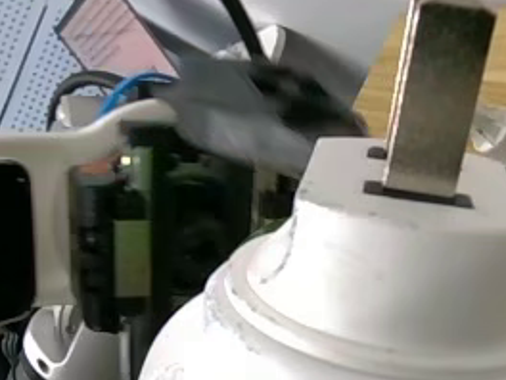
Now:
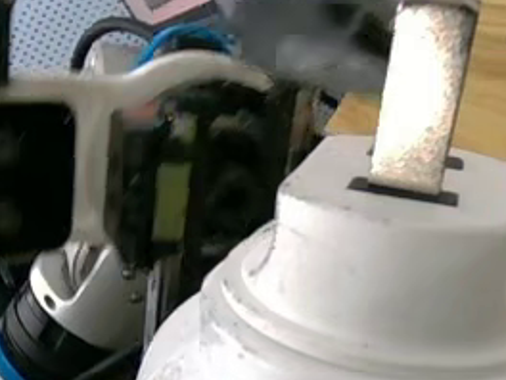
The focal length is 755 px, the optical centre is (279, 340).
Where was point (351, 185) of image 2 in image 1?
on the gripper
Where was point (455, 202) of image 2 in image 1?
on the gripper
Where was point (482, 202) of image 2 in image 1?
on the gripper
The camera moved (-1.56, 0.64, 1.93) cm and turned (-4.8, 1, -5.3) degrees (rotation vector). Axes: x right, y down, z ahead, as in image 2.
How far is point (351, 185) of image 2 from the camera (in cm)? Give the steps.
Match in image 1: it moves with the camera, so can't triangulate
Depth by eye ~ 7.1 cm
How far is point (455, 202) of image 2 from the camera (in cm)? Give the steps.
Match in image 1: it moves with the camera, so can't triangulate
Depth by eye ~ 6.9 cm
